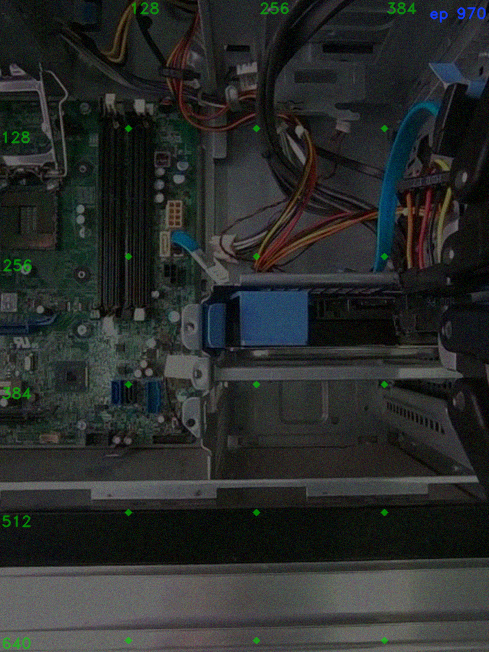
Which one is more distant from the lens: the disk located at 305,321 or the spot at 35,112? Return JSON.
{"value": "spot at 35,112"}
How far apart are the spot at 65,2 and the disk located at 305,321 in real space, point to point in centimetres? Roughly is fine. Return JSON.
{"value_cm": 32}
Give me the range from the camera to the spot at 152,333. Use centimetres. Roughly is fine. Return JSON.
{"value_cm": 31}
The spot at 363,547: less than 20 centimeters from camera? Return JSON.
{"value": true}
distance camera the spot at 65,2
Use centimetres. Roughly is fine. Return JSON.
{"value_cm": 32}
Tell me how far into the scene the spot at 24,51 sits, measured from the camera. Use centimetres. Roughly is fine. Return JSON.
{"value_cm": 28}
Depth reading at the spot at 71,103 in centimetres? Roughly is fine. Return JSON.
{"value_cm": 32}
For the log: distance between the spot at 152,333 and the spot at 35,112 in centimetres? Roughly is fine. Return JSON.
{"value_cm": 18}
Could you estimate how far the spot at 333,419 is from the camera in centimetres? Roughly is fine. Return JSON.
{"value_cm": 32}
